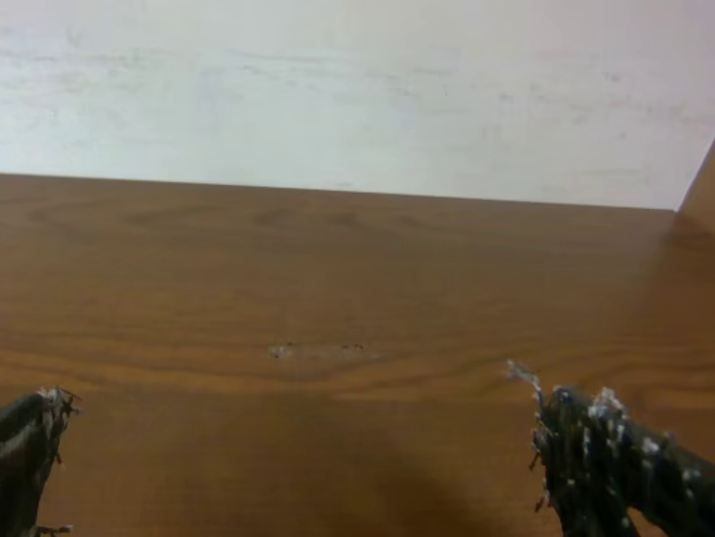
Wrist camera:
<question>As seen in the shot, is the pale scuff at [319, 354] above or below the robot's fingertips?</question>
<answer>Above</answer>
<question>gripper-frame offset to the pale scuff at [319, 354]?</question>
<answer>22 mm to the right, 136 mm down, 227 mm forward</answer>
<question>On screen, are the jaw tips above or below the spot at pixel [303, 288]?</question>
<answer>Below</answer>
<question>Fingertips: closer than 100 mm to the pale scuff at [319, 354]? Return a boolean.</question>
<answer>False</answer>
